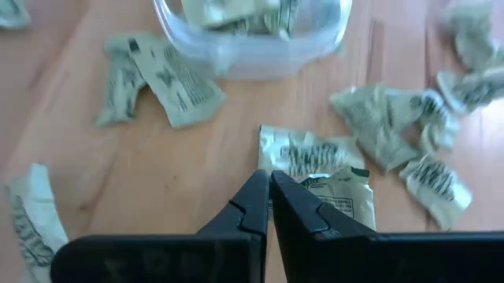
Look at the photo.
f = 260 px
Sanity check: how long is the pale wrapper at (300, 153) really, in millimetres?
61

What gripper opening do I need for the pale wrapper at (300, 153), in millimetres?
23

Any idea how wide the packet at (435, 185) is, in millimetres?
44

Measure how far the pale wrapper at (300, 153) and the packet at (435, 185) are from each other. Measure in millimetres.
83

Quick one: depth of the pale wrapper at (300, 153), in millimetres?
144

